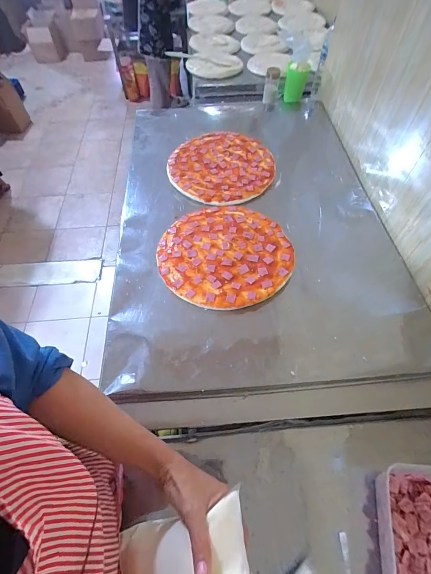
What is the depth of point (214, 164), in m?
0.796
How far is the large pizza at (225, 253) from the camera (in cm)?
64.0
